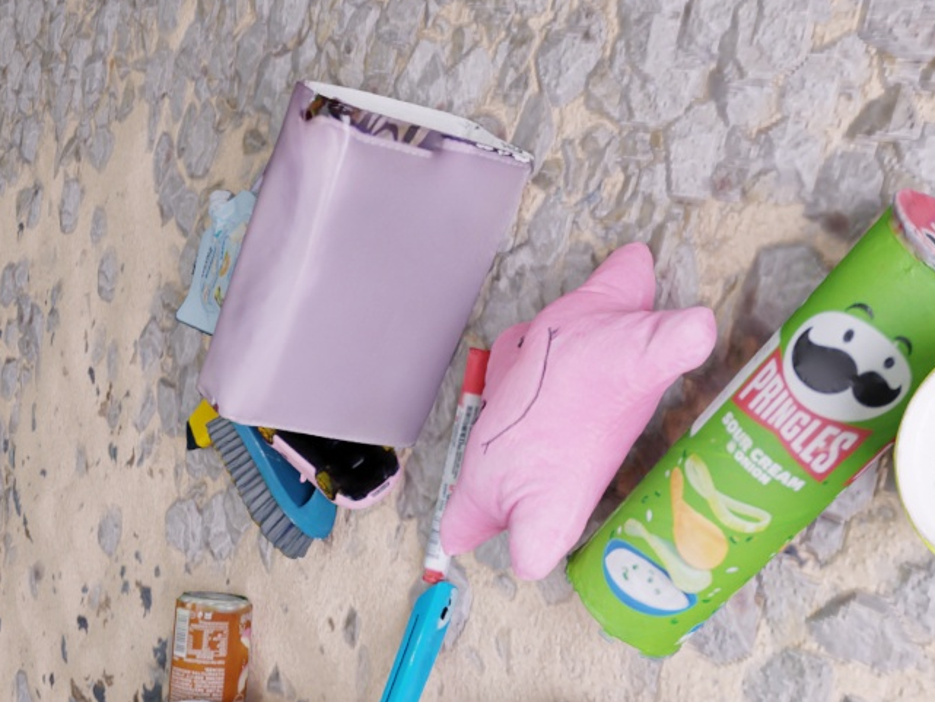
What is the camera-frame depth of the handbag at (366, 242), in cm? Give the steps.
Edge pixels: (414, 103), (306, 434)
Actual span across the line of sight ≈ 20.8 cm
Span in pixels = sqrt((414 - 306)^2 + (434 - 103)^2) = 348 px
Focal length ≈ 1340 px
Depth = focal length * actual span / span in pixels = 1340 * 20.8 / 348 = 80.1 cm
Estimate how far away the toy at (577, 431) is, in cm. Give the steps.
Edge pixels: (652, 255), (444, 549)
Actual span across the line of sight ≈ 18.8 cm
Span in pixels = sqrt((652 - 444)^2 + (549 - 255)^2) = 360 px
Depth = focal length * actual span / span in pixels = 1340 * 18.8 / 360 = 70.0 cm
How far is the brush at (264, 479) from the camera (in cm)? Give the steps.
Edge pixels: (208, 422), (326, 537)
Actual span across the line of sight ≈ 11.5 cm
Span in pixels = sqrt((326 - 208)^2 + (537 - 422)^2) = 165 px
Depth = focal length * actual span / span in pixels = 1340 * 11.5 / 165 = 93.4 cm
